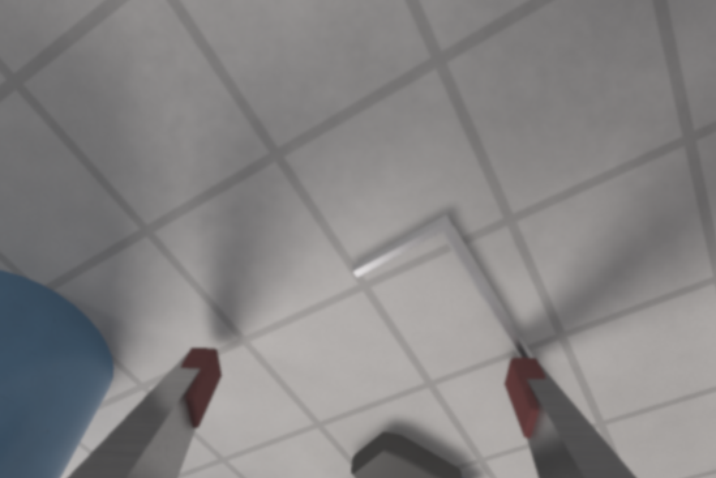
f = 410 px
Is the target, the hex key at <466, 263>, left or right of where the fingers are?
right
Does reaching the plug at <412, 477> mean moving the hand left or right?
right
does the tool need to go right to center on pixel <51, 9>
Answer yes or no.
no
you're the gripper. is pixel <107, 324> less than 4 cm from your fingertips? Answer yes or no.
no
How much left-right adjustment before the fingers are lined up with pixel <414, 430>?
1.6 cm right
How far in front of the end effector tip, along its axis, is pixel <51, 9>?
0.7 cm
